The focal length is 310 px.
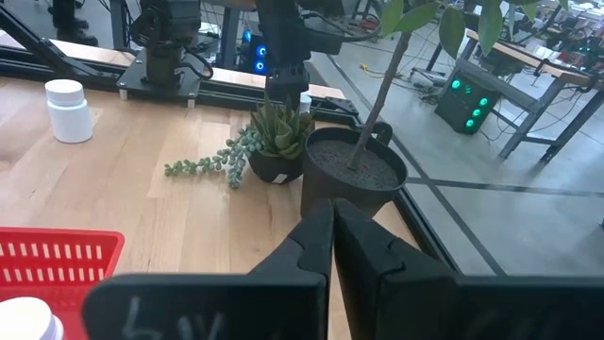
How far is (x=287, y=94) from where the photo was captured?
0.402m

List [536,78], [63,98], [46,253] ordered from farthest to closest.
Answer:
[536,78]
[63,98]
[46,253]

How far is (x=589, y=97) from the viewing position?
304.1 centimetres

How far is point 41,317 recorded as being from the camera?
17.4 cm

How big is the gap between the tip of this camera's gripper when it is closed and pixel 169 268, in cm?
23.7

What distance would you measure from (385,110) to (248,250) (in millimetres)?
3180

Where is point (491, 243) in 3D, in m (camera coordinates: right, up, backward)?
(1.184, -0.456, -1.892)

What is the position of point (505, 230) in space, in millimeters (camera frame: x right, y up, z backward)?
(1369, -409, -2035)

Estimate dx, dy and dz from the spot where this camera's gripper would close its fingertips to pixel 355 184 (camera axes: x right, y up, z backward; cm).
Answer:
(4.3, 0.4, -19.5)

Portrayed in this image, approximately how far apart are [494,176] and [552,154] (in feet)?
3.846

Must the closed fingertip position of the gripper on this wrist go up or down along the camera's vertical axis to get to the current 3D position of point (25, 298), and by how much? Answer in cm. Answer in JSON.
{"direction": "down", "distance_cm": 5.8}

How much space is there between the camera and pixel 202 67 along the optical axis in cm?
61.2

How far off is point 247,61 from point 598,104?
3315mm

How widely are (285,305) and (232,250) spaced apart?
306 mm

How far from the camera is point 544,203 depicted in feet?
8.113

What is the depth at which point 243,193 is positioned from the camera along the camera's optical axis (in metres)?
0.398

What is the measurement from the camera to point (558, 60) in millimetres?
2829

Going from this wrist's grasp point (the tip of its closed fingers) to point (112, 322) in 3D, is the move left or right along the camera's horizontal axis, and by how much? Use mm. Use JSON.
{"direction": "left", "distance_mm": 32}

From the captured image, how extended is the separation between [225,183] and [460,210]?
2.086m

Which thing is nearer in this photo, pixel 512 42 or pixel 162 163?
pixel 162 163

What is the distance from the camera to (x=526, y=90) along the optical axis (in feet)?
9.916

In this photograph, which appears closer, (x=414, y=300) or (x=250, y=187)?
(x=414, y=300)

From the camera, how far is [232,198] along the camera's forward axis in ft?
1.263

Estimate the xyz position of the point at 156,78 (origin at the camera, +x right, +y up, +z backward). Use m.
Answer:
(-0.246, 0.155, -0.518)

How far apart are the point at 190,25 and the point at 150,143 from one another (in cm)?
20.5

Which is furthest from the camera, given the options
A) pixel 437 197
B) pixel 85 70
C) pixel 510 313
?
pixel 437 197

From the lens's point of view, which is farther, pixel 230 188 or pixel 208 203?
pixel 230 188
